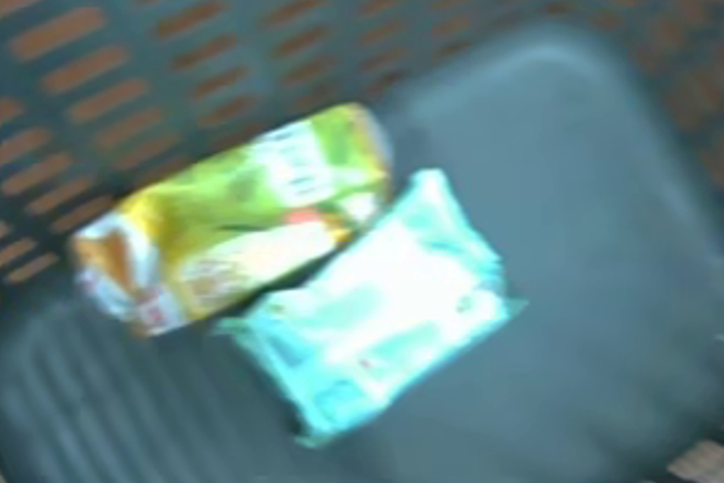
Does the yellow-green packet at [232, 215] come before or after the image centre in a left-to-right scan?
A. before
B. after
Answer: A. before
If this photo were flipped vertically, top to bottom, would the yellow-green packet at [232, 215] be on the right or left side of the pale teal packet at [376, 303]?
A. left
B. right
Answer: A. left
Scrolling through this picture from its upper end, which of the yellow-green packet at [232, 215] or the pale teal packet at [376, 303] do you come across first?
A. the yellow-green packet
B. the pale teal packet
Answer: A. the yellow-green packet
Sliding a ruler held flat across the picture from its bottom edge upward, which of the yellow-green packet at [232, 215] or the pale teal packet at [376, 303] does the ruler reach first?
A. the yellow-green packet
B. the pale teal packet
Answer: B. the pale teal packet
